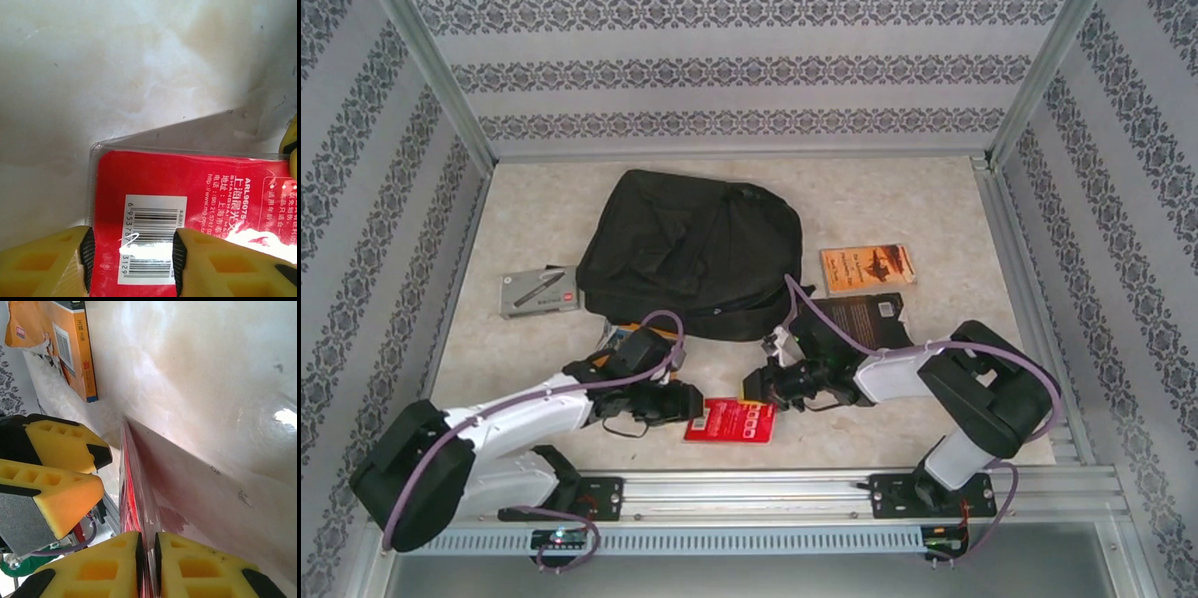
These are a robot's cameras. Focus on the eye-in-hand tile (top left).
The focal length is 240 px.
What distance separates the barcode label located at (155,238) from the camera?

4.1 in

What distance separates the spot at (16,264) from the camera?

2.5 in

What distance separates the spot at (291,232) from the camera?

4.7 in

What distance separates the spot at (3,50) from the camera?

2.6 in

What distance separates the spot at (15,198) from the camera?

3.1 in

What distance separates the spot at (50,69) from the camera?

2.9 in

